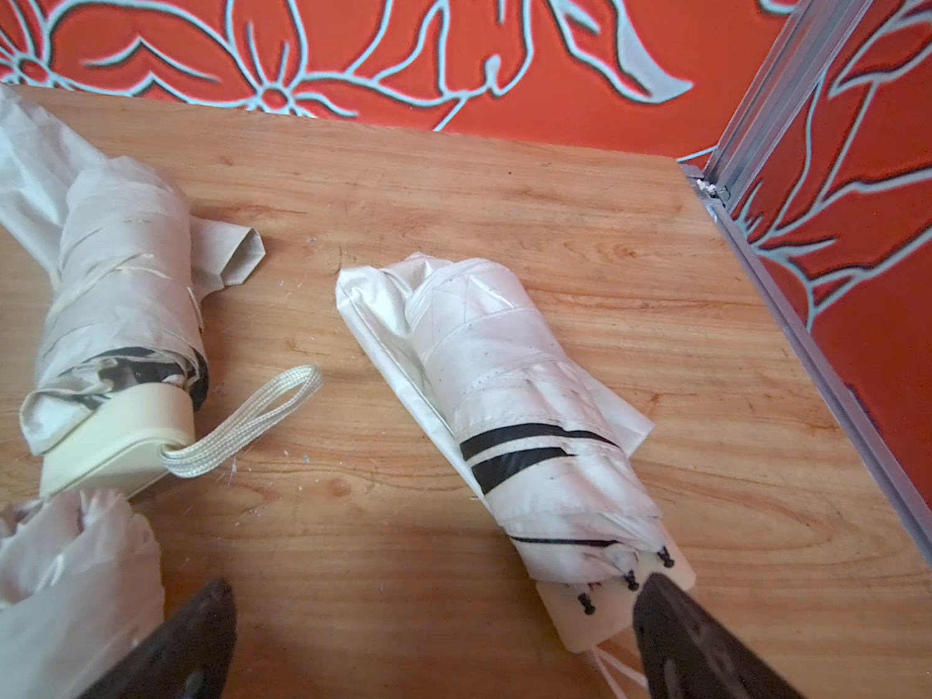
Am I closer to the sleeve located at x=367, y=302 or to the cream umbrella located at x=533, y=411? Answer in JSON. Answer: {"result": "cream umbrella"}
